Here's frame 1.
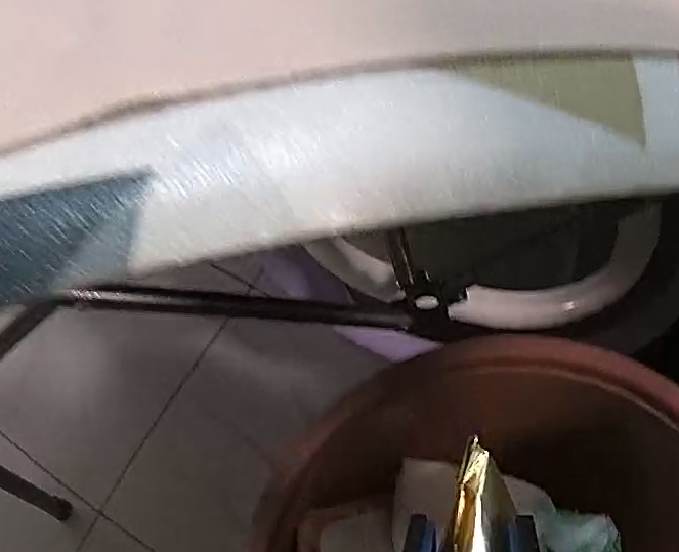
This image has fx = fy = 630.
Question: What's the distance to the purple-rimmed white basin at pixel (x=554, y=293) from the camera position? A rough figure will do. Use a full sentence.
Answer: Along the camera's viewing axis, the purple-rimmed white basin at pixel (x=554, y=293) is 45 centimeters out.

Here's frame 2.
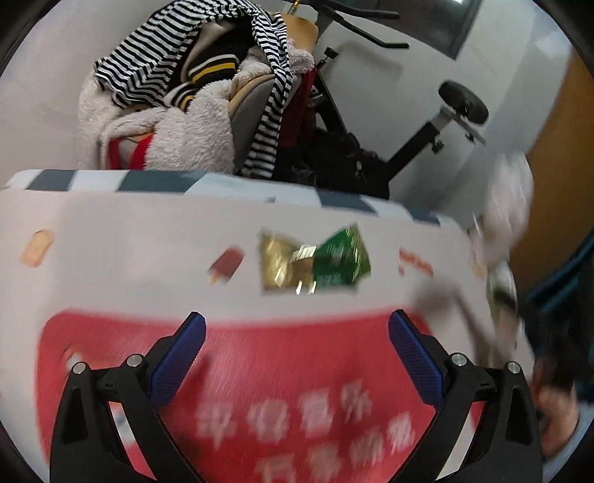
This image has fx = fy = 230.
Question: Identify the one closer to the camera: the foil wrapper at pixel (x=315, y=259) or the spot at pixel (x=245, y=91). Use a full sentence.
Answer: Between the foil wrapper at pixel (x=315, y=259) and the spot at pixel (x=245, y=91), the one more in the foreground is the foil wrapper at pixel (x=315, y=259).

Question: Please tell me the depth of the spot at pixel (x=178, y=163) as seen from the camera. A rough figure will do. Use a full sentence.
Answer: Looking through the camera, the spot at pixel (x=178, y=163) is about 35 centimeters away.

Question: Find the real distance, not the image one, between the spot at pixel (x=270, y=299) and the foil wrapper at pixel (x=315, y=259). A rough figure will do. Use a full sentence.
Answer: distance from the spot at pixel (x=270, y=299) to the foil wrapper at pixel (x=315, y=259) is roughly 6 centimeters

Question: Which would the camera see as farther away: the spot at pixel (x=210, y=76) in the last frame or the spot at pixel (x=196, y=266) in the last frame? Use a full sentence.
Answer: From the camera's viewpoint, the farther of the spot at pixel (x=210, y=76) in the last frame and the spot at pixel (x=196, y=266) in the last frame is the spot at pixel (x=210, y=76) in the last frame.

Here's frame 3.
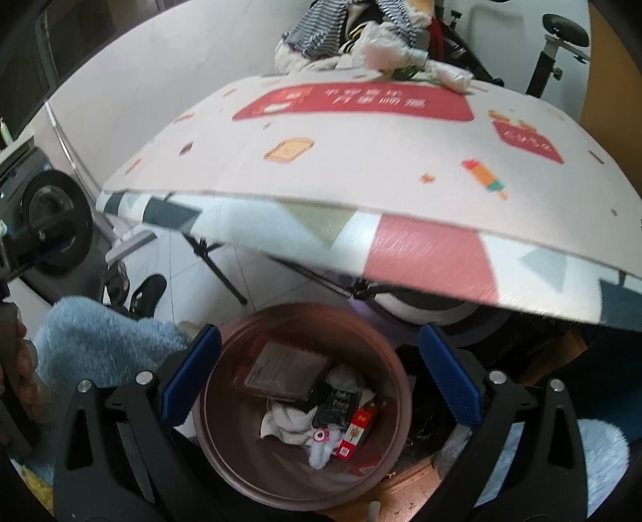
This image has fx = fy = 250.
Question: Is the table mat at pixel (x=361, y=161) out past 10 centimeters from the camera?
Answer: yes

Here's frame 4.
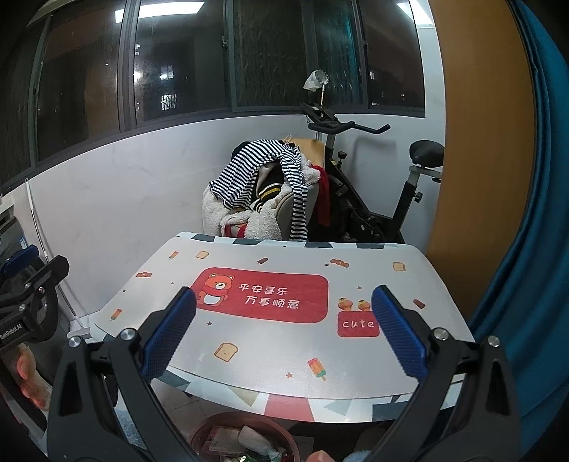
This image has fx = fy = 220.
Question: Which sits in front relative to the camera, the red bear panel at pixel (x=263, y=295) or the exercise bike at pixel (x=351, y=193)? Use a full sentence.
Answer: Between the red bear panel at pixel (x=263, y=295) and the exercise bike at pixel (x=351, y=193), the one closer to the camera is the red bear panel.

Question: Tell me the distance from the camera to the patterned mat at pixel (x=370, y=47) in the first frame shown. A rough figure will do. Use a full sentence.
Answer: The depth of the patterned mat at pixel (x=370, y=47) in the first frame shown is 17 centimeters.

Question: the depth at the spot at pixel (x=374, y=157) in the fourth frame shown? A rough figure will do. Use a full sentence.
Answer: The spot at pixel (x=374, y=157) in the fourth frame shown appears at a camera distance of 133 centimeters.

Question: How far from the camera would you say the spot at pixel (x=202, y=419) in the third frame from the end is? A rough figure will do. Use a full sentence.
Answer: From the lens, the spot at pixel (x=202, y=419) in the third frame from the end is about 11 centimeters away.

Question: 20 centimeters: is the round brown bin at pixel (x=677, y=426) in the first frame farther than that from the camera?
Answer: yes

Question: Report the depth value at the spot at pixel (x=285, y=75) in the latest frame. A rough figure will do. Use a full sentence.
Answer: Seen from the camera, the spot at pixel (x=285, y=75) in the latest frame lies at a depth of 153 centimeters.

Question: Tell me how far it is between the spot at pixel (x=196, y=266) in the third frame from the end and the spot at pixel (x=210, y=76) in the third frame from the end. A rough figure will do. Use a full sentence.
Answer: Between the spot at pixel (x=196, y=266) in the third frame from the end and the spot at pixel (x=210, y=76) in the third frame from the end, the distance is 39 centimeters.

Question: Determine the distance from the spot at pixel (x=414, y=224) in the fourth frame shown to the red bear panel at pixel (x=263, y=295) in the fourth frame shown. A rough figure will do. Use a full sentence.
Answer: The vector from the spot at pixel (x=414, y=224) in the fourth frame shown to the red bear panel at pixel (x=263, y=295) in the fourth frame shown has a length of 112 centimeters.

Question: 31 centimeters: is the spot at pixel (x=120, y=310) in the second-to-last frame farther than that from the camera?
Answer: yes

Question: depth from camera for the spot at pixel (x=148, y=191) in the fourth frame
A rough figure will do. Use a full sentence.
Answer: The distance from the camera to the spot at pixel (x=148, y=191) in the fourth frame comes out to 109 centimeters.

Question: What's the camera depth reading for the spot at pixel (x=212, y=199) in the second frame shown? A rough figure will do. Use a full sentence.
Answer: The spot at pixel (x=212, y=199) in the second frame shown has a depth from the camera of 24 centimeters.

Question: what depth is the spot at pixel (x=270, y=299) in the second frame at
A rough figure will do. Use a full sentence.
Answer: The range from the camera to the spot at pixel (x=270, y=299) in the second frame is 19 centimeters.

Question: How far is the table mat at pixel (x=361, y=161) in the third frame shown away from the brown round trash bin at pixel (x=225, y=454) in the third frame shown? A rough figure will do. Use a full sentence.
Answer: Going straight from the table mat at pixel (x=361, y=161) in the third frame shown to the brown round trash bin at pixel (x=225, y=454) in the third frame shown covers 36 centimeters.

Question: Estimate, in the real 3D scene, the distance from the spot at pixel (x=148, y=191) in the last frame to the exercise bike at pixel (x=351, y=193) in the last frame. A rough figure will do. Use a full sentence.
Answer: The segment joining the spot at pixel (x=148, y=191) in the last frame and the exercise bike at pixel (x=351, y=193) in the last frame has a length of 121 centimeters.

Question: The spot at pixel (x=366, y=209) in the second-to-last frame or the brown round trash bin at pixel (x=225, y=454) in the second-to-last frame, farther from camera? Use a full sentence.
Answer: Between the spot at pixel (x=366, y=209) in the second-to-last frame and the brown round trash bin at pixel (x=225, y=454) in the second-to-last frame, the object deeper in the scene is the brown round trash bin at pixel (x=225, y=454) in the second-to-last frame.

